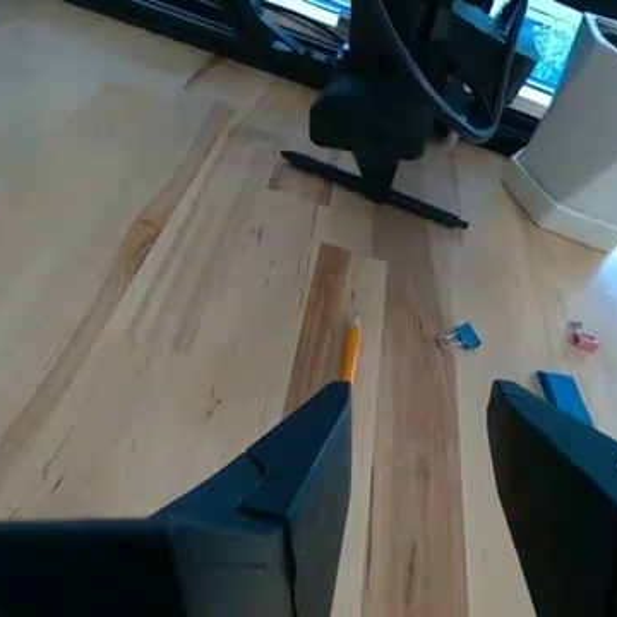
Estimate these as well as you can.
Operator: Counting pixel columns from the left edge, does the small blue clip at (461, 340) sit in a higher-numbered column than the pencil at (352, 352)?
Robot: Yes
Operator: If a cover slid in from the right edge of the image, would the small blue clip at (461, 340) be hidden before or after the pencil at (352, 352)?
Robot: Before
